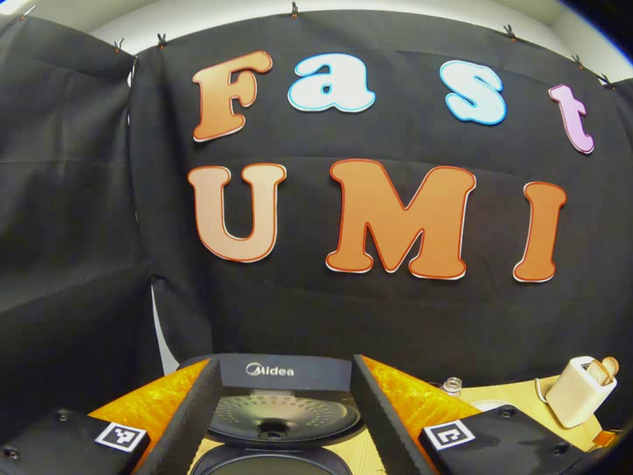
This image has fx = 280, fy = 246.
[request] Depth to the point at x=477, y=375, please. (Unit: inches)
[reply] Estimated at 23.9 in.
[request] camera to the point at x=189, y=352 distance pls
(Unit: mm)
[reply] The depth is 1023 mm.
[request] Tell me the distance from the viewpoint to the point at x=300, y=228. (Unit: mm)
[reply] Around 746 mm.
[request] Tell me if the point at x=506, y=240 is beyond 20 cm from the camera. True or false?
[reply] true
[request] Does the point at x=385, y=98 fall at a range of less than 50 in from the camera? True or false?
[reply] true
